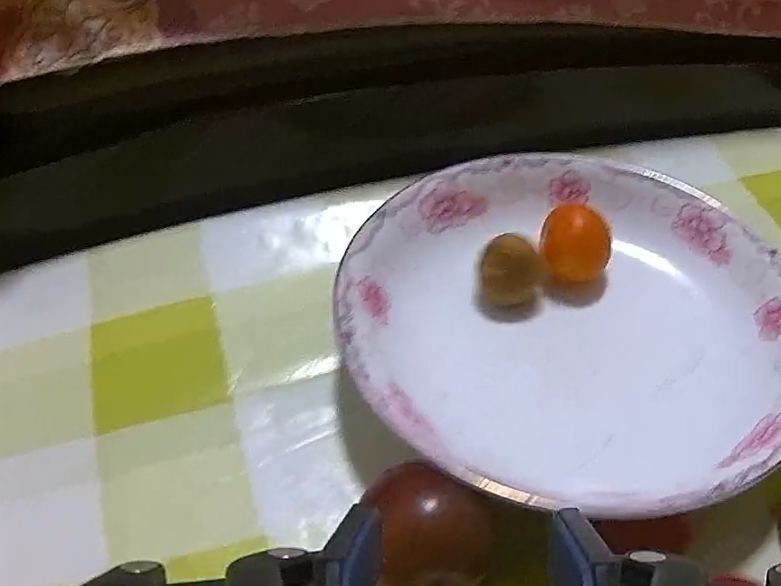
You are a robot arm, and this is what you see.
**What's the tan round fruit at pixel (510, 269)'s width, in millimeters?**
26

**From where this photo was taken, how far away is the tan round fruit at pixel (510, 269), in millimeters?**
264

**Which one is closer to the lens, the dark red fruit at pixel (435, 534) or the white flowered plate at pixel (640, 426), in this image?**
dark red fruit

